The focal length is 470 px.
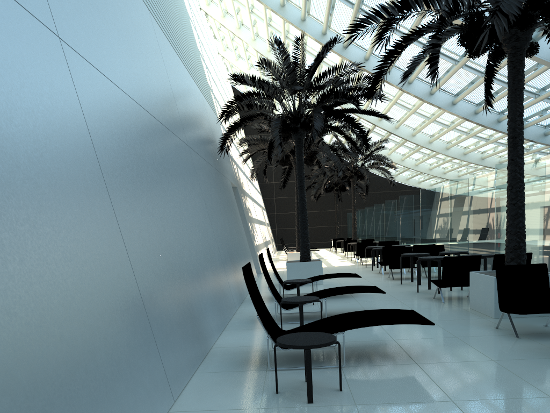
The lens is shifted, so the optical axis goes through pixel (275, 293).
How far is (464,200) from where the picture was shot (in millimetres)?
12521

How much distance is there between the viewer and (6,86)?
2.86 metres

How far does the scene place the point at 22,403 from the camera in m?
2.21

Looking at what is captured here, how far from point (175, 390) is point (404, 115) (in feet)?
72.7

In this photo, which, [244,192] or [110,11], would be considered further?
[244,192]

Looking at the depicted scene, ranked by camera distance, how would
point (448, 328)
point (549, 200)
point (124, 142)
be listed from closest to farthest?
point (124, 142) → point (448, 328) → point (549, 200)

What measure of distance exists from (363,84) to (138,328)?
407 inches

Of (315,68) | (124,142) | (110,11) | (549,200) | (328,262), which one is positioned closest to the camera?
(124,142)

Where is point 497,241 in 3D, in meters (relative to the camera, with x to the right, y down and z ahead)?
(4.67, -1.09, 9.85)

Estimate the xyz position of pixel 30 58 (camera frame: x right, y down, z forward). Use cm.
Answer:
(-171, -165, 328)

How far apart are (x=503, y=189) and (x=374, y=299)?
3.48 meters

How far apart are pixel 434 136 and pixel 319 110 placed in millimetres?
13930

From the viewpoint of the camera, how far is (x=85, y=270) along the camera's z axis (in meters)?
3.23

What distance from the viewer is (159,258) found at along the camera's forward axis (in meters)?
5.04

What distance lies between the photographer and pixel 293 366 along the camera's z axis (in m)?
5.26

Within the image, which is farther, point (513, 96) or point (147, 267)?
point (513, 96)

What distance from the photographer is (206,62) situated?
18.5m

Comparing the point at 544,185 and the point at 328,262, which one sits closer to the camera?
the point at 544,185

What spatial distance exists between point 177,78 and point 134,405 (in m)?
8.40

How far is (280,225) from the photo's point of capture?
124 ft

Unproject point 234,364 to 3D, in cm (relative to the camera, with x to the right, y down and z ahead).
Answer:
(-47, 83, 545)

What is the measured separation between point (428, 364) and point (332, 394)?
1.38 metres

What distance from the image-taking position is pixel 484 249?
11.7 m
